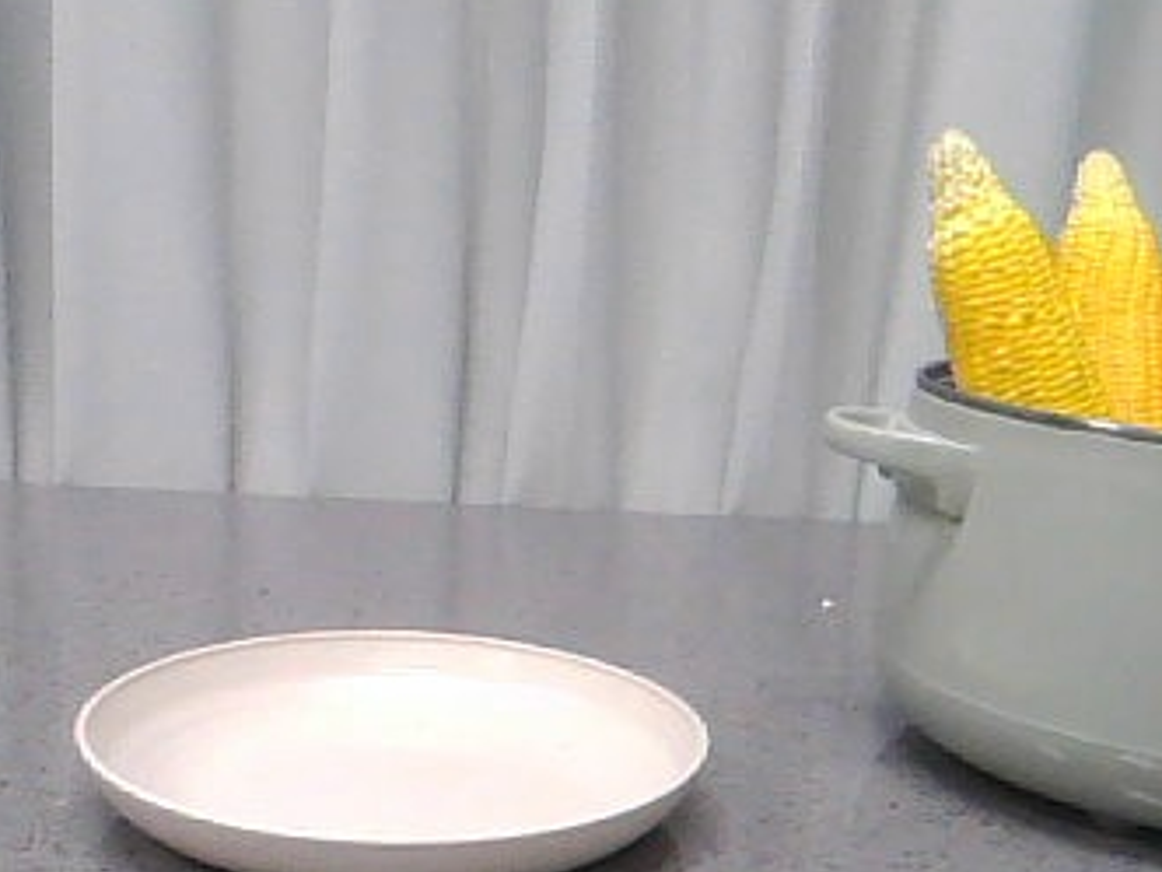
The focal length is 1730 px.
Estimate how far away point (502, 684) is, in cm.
62.5
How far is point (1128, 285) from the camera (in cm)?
67.0
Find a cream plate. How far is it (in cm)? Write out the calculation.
Location: (355, 761)
Edges: (85, 761), (701, 761)
Size in the image = 701 - 85 = 616 px
True size: about 18.6 cm
Depth = focal length * true size / size in the image = 1730 * 18.6 / 616 = 52.2 cm
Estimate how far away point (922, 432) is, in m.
0.595
